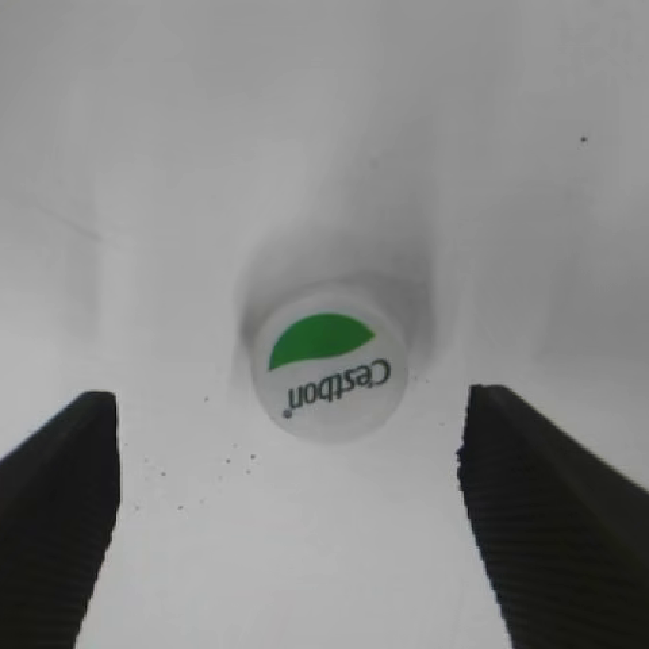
<question>Please report the up or down distance, in the wrist camera image, between the gripper's pointing line and the white cap. In centimetres, please. Format: JSON Use signs: + is down.</question>
<answer>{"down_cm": -1.1}</answer>
<question>Measured only along the gripper's pointing direction, how far away from the fingertips is the white cap (centimetres)? Format: JSON</question>
<answer>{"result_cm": 0.8}</answer>
